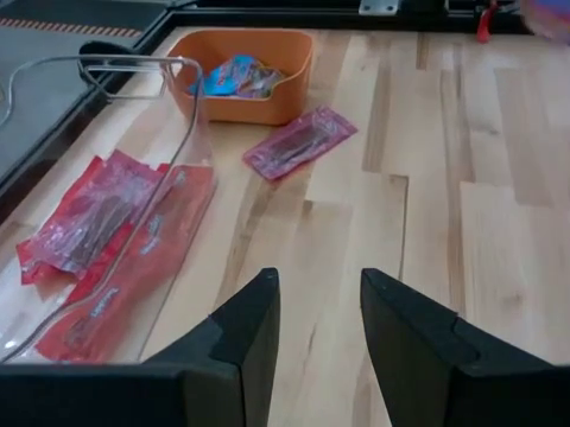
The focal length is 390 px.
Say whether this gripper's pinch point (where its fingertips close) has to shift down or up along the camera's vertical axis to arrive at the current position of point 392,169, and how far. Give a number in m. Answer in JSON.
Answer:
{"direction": "up", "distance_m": 0.061}

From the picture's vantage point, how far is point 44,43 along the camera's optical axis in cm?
266.6

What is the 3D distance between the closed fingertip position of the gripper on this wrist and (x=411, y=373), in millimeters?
41

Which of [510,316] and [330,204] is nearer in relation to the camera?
[510,316]

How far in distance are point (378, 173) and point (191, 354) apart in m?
0.314

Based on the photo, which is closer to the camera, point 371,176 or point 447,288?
point 447,288

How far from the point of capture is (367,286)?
9.6 centimetres

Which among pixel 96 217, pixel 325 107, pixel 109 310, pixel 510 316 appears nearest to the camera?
pixel 510 316

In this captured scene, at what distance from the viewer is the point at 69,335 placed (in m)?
0.264

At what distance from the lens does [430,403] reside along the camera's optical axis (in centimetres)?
6.5

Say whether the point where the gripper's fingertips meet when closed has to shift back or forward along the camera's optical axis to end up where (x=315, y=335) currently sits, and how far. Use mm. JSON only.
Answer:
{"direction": "forward", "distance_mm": 150}

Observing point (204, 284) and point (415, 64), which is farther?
point (415, 64)

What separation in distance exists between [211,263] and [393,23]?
16.54 inches

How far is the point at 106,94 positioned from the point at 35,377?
0.503 metres

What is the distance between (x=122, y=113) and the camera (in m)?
0.455

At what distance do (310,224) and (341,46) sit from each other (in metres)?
0.302

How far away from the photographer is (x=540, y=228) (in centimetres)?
29.8

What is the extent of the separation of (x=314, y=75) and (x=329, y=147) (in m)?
0.140

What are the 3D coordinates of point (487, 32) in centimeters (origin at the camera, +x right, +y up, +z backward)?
(25.5, 22.8, -48.2)

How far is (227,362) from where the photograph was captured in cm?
5.8

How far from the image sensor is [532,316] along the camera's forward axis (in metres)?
0.254

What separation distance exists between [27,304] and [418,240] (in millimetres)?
308

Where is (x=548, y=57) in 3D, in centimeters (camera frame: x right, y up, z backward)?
(31.1, 18.4, -45.0)

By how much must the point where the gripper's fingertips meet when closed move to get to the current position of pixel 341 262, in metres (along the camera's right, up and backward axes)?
(0.033, -0.018, -0.186)

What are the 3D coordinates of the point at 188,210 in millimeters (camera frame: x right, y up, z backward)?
(-84, 3, -335)

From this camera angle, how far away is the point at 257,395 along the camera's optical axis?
0.230ft

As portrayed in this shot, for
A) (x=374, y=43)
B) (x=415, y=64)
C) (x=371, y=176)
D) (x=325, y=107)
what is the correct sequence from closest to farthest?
1. (x=371, y=176)
2. (x=325, y=107)
3. (x=415, y=64)
4. (x=374, y=43)
